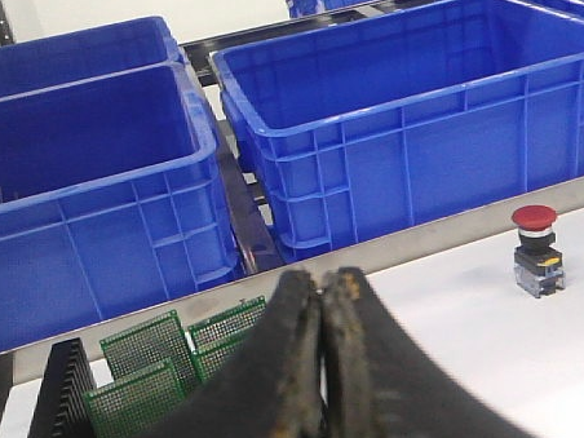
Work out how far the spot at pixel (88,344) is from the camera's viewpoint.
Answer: Approximately 0.561 m.
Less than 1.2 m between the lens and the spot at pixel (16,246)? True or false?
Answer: True.
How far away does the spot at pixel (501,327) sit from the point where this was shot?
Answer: Approximately 0.540 m.
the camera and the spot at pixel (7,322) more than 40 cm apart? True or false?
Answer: True.
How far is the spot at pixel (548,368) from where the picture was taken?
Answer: Approximately 0.485 m.
